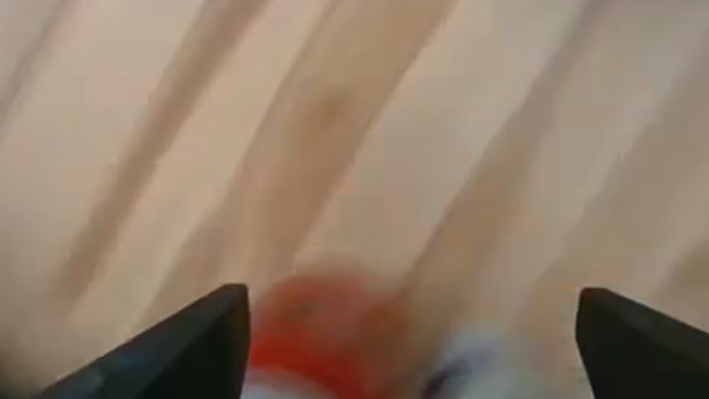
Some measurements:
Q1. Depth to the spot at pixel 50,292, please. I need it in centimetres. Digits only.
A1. 26.6

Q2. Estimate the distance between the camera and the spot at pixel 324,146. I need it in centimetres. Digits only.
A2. 25.0

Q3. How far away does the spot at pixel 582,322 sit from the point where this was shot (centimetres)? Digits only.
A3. 10.4

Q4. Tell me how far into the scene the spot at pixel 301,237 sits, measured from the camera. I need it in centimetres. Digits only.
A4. 25.5

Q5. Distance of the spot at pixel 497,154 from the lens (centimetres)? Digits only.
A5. 24.5

